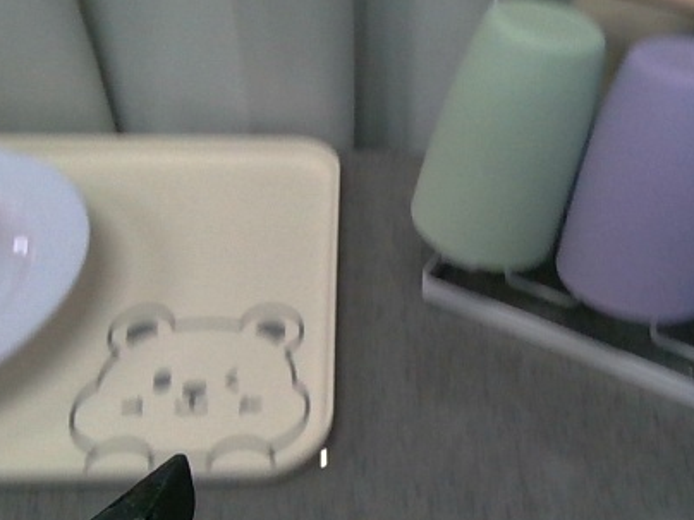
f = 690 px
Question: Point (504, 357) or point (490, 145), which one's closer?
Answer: Point (490, 145).

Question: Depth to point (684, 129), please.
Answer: Approx. 26.5 centimetres.

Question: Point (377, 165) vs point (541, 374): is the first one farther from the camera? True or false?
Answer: True.

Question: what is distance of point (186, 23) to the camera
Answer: Approx. 47.3 centimetres.

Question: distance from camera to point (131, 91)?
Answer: Approx. 51.8 centimetres.

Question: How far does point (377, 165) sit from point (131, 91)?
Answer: Approx. 18.5 centimetres.

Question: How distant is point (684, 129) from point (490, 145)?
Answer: Approx. 8.2 centimetres.

